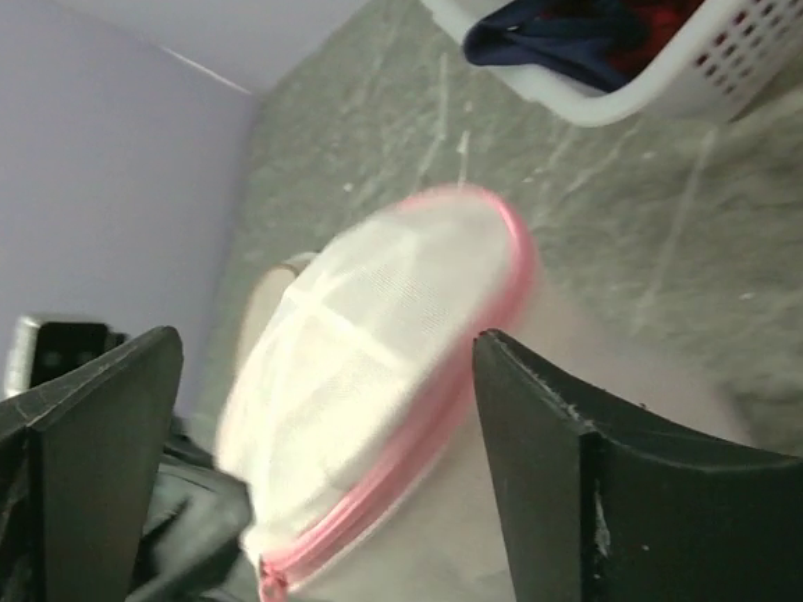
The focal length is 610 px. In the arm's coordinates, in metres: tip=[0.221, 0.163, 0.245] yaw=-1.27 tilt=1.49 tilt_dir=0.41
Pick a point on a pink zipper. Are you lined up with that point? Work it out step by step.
Pink zipper: pixel (384, 488)
Going straight down, the gripper lands at: (783, 473)
Error right in the picture ≈ -0.026 m
Error up in the picture ≈ -0.026 m
Picture right, in the arm's axes = (cos(yaw), sin(yaw)) = (cos(-1.27), sin(-1.27)) = (0.296, -0.955)
Picture up, in the arm's axes = (-sin(yaw), cos(yaw)) = (0.955, 0.296)
Move = error right × picture right + error up × picture up = -0.026 × (0.296, -0.955) + (-0.026) × (0.955, 0.296) = (-0.033, 0.017) m
Target = tip + move = (0.221, 0.163) + (-0.033, 0.017) = (0.188, 0.180) m
Distance to move = √((-0.033)² + 0.017²) = 0.037 m
Lined up (within 0.02 m)? 0.037 ≥ 0.02, so no
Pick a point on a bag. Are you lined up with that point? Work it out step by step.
Bag: pixel (352, 449)
Going straight down, the gripper lands at: (783, 473)
Error right in the picture ≈ -0.035 m
Error up in the picture ≈ -0.013 m, after correcting for the viewing angle (in raw pixels, the point is above the landing spot)
Picture right, in the arm's axes = (cos(yaw), sin(yaw)) = (cos(-1.27), sin(-1.27)) = (0.296, -0.955)
Picture up, in the arm's axes = (-sin(yaw), cos(yaw)) = (0.955, 0.296)
Move = error right × picture right + error up × picture up = -0.035 × (0.296, -0.955) + (-0.013) × (0.955, 0.296) = (-0.023, 0.030) m
Target = tip + move = (0.221, 0.163) + (-0.023, 0.030) = (0.198, 0.193) m
Distance to move = √((-0.023)² + 0.030²) = 0.038 m
Lined up (within 0.02 m)? 0.038 ≥ 0.02, so no
